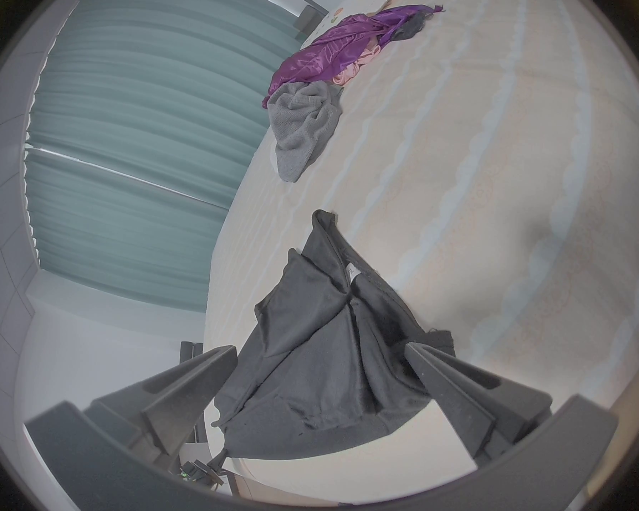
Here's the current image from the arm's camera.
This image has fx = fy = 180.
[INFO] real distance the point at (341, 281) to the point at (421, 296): 78 millimetres
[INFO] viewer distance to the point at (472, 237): 105 millimetres
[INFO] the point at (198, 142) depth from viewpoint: 1128 millimetres
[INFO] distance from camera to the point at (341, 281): 183 millimetres
